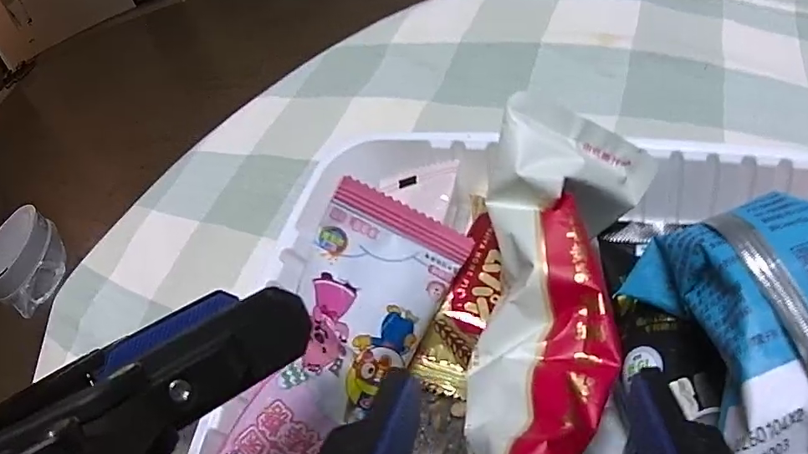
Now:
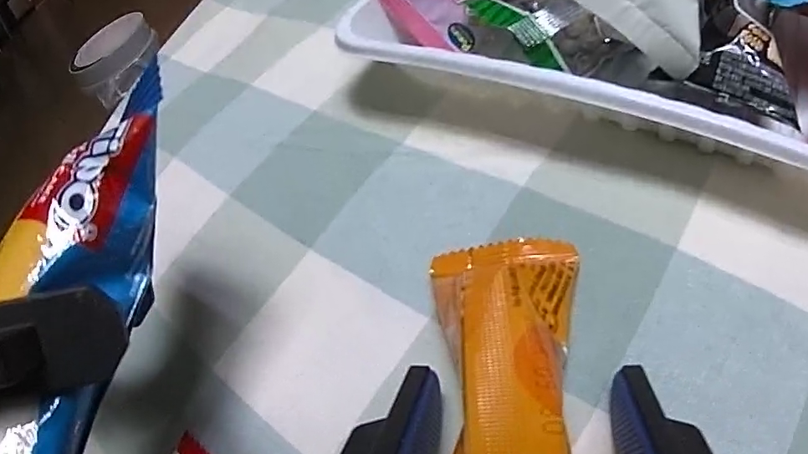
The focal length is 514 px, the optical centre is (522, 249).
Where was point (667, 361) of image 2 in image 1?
out of view
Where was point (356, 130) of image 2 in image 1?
out of view
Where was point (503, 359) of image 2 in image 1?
out of view
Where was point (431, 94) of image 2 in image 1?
out of view
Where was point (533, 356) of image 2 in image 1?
out of view
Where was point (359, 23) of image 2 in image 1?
out of view
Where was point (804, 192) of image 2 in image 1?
out of view
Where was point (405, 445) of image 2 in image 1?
on the gripper
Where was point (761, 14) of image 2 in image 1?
out of view
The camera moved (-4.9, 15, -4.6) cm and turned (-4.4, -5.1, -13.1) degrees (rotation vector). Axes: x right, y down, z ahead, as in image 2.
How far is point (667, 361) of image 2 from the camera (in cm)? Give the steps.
Match in image 1: out of view, so can't triangulate
Depth ≈ 13.2 cm
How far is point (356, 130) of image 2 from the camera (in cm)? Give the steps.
Match in image 1: out of view, so can't triangulate
Depth ≈ 19.3 cm
